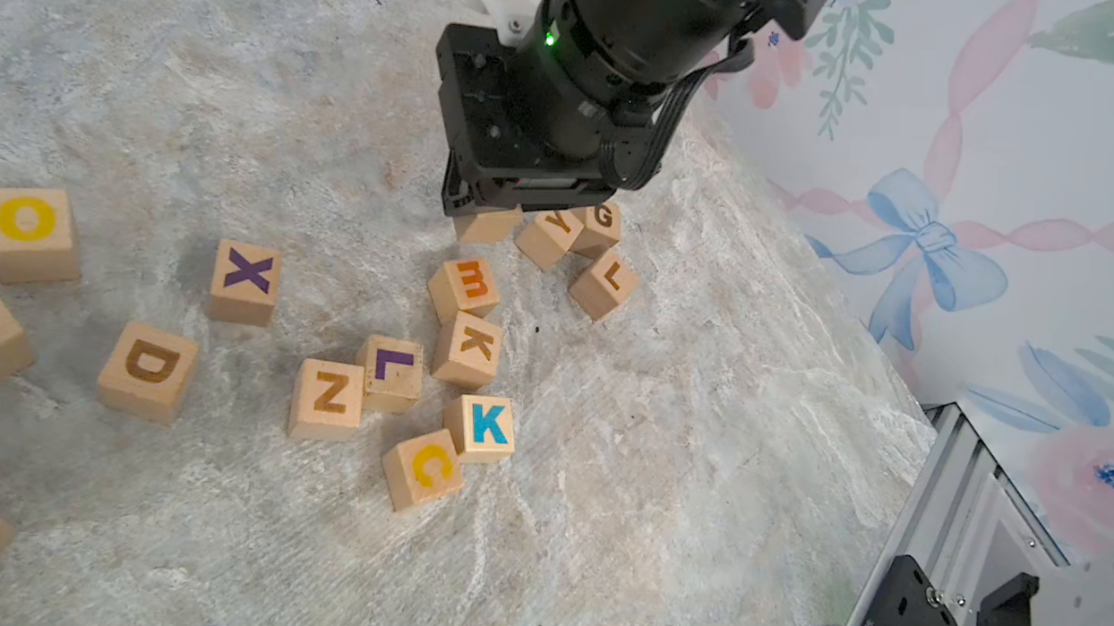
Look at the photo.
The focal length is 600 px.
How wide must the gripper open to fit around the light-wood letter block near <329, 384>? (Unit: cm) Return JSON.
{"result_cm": 3.2}
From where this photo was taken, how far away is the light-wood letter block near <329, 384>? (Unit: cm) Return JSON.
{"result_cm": 29.3}
